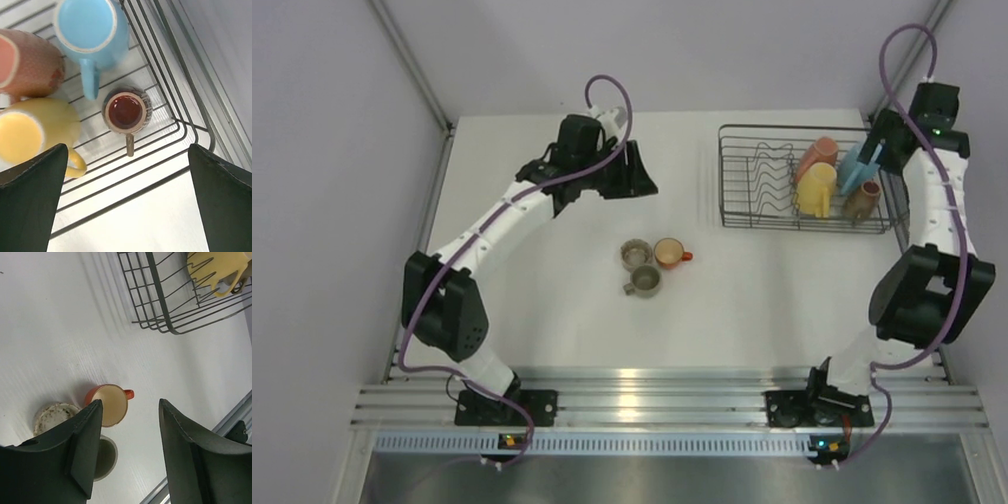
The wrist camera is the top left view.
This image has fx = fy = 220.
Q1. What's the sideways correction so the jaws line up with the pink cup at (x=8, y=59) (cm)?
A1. 11.0 centimeters to the left

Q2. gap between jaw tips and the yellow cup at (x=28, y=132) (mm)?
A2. 113 millimeters

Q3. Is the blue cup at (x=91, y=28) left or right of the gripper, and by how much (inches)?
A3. 1.3 inches to the left

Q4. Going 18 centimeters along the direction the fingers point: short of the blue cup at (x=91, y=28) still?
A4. Nope

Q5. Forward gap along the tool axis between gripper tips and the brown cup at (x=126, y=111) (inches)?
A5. 2.8 inches

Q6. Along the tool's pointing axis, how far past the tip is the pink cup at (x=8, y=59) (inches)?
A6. 3.6 inches

